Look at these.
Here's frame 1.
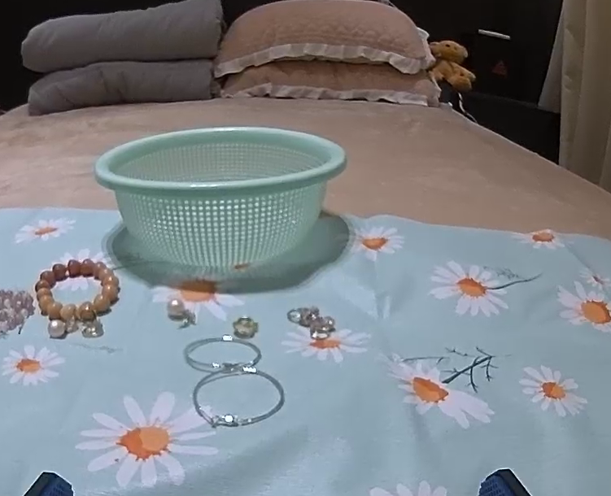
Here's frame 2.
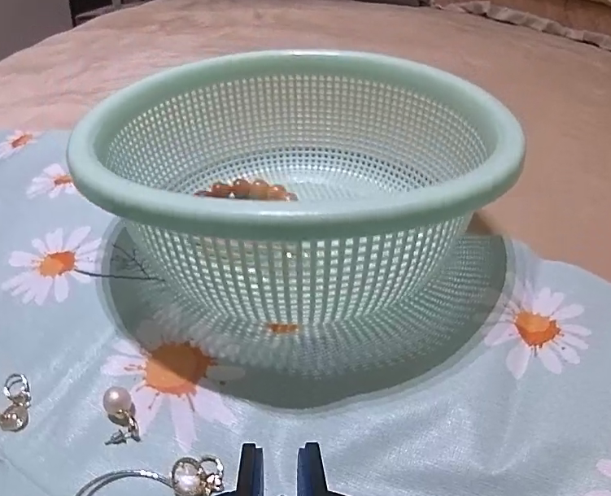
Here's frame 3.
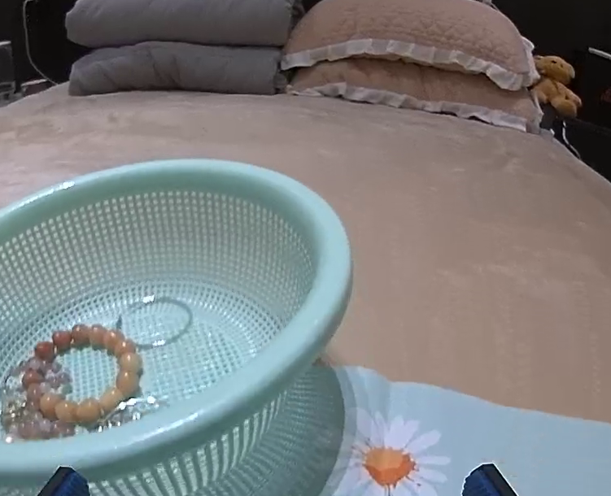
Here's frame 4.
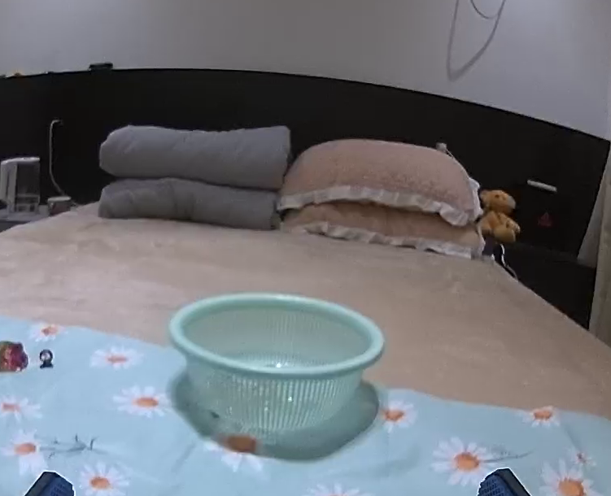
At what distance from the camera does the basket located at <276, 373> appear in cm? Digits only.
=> 38.9
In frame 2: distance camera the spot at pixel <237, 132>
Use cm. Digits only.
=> 31.2
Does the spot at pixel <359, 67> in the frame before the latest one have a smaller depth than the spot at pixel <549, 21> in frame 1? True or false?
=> True.
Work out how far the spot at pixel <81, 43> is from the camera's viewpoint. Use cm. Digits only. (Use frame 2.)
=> 80.4
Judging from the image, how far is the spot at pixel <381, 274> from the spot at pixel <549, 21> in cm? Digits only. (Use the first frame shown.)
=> 201.3
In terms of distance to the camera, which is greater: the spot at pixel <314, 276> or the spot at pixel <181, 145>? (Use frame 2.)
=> spot at pixel <181, 145>
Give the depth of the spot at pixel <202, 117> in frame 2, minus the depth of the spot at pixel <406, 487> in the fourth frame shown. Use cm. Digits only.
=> -7.0
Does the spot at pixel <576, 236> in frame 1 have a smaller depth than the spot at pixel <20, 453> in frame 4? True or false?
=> False.
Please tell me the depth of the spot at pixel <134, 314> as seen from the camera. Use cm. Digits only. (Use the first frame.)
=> 31.9
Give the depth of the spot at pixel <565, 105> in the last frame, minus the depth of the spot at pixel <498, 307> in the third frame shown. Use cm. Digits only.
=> 162.4
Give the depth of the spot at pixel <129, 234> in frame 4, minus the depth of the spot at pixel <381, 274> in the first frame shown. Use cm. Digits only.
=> 93.3
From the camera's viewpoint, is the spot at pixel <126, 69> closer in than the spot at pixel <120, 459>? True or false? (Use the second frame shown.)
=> False.
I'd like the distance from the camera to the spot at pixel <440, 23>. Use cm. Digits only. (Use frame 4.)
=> 195.7
